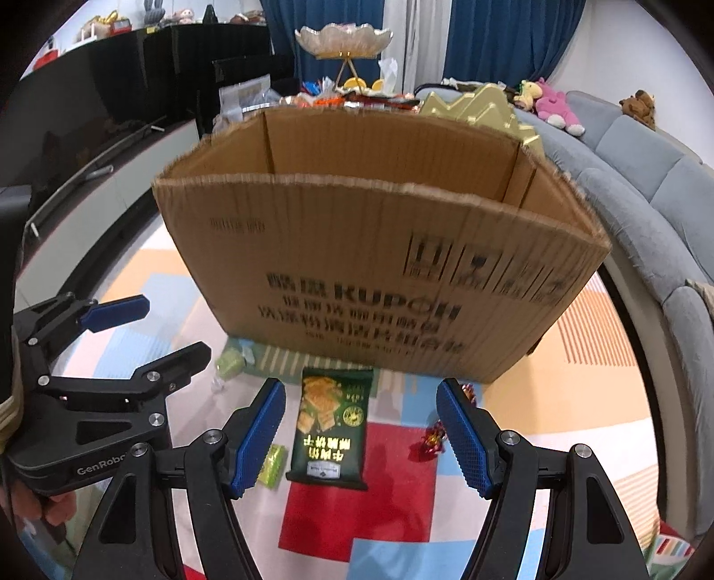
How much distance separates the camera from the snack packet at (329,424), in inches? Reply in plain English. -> 6.8 inches.
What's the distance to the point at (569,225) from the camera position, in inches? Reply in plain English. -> Maybe 4.7 inches.
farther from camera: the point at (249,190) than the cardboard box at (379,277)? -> No.
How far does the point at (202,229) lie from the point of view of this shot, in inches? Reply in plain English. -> I'd say 4.8 inches.
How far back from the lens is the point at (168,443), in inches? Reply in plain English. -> It's about 3.2 inches away.
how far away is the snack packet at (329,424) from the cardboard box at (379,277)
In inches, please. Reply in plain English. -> It's about 4.2 inches.
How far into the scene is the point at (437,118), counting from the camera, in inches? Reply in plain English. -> Depth: 7.0 inches.
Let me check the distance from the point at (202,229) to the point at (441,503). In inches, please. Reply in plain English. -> I'd say 8.7 inches.
